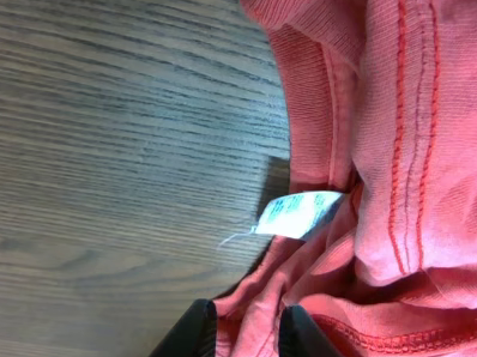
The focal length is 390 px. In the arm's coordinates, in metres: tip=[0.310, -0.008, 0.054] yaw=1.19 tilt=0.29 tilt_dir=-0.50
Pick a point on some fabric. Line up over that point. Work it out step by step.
Fabric: at (456, 65)
Spot straight below the gripper: (255, 157)
Gap right in the picture ~ 0.049 m
Gap up in the picture ~ 0.048 m
Picture right, in the arm's axes = (cos(yaw), sin(yaw)) = (cos(1.19), sin(1.19)) = (0.372, 0.928)
Picture up, in the arm's axes = (-sin(yaw), cos(yaw)) = (-0.928, 0.372)
Move = gap right * picture right + gap up * picture up = 0.049 * (0.372, 0.928) + 0.048 * (-0.928, 0.372) = (-0.026, 0.063) m
New position = tip + move = (0.310, -0.008) + (-0.026, 0.063) = (0.284, 0.055) m
Distance to move = sqrt((-0.026)**2 + 0.063**2) = 0.068 m
Lined up before moving (within 0.02 m)? 0.068 >= 0.02, so no
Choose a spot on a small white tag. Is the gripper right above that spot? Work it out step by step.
Small white tag: at (295, 212)
Spot straight below the gripper: (255, 157)
Gap right in the picture ~ 0.017 m
Gap up in the picture ~ -0.022 m
Picture right, in the arm's axes = (cos(yaw), sin(yaw)) = (cos(1.19), sin(1.19)) = (0.372, 0.928)
Picture up, in the arm's axes = (-sin(yaw), cos(yaw)) = (-0.928, 0.372)
Move = gap right * picture right + gap up * picture up = 0.017 * (0.372, 0.928) + (-0.022) * (-0.928, 0.372) = (0.027, 0.008) m
New position = tip + move = (0.310, -0.008) + (0.027, 0.008) = (0.337, 0.000) m
Distance to move = sqrt(0.027**2 + 0.008**2) = 0.028 m
Lined up (within 0.02 m)? 0.028 >= 0.02, so no
